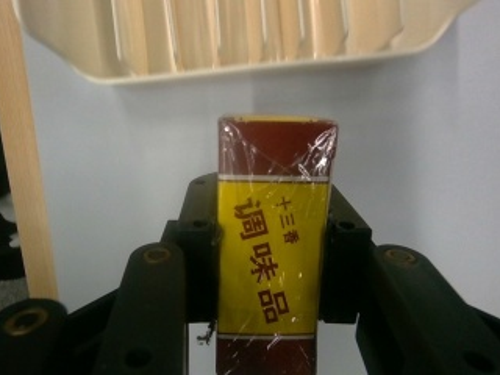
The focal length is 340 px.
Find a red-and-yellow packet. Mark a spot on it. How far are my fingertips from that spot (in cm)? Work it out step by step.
Where the fingertips would meet: pixel (251, 207), depth: about 11.2 cm
Red-and-yellow packet: pixel (277, 157), depth: about 7.6 cm
Forward = object depth - fingertip depth = 7.6 - 11.2 = -3.6 cm
Right of the fingertips: about 0.3 cm
Down from the fingertips: about -1.3 cm
Straight-line distance = sqrt(forward^2 + right^2 + down^2) = sqrt((-3.6)^2 + 0.3^2 + (-1.3)^2) = 3.8 cm
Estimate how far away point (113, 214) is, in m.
0.260
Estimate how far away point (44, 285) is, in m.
0.279
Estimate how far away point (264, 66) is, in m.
0.232
